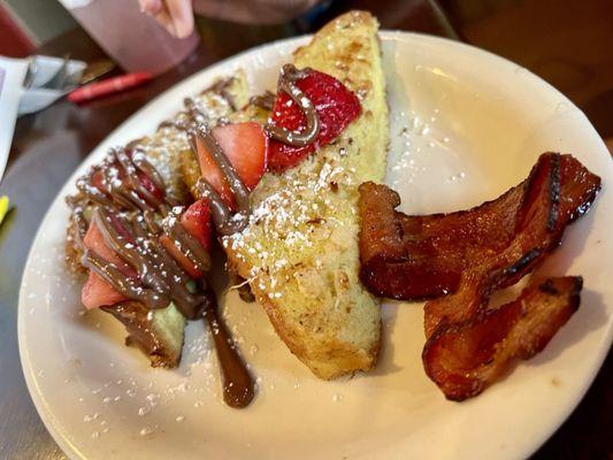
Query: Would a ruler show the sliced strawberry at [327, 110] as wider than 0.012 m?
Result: yes
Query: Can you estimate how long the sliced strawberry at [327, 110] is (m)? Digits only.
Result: 0.041
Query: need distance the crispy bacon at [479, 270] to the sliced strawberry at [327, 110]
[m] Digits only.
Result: 0.092
